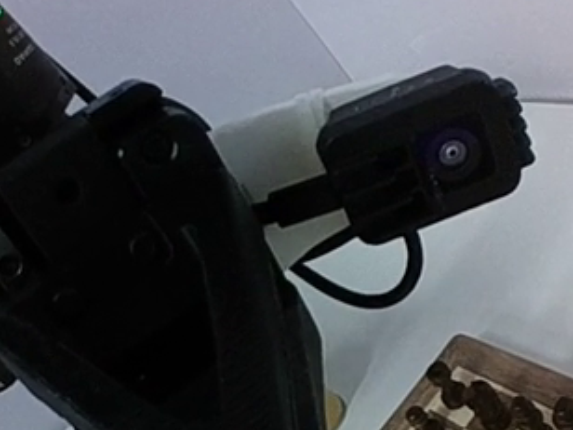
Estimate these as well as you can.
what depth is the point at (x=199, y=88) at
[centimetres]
75.5 centimetres.
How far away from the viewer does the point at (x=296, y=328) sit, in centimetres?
13.1 centimetres.
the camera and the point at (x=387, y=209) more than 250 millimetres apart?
Nope.
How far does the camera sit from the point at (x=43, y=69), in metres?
0.206 metres.
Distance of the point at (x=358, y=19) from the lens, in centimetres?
72.6 centimetres.
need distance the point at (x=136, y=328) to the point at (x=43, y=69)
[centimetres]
11.4 centimetres.
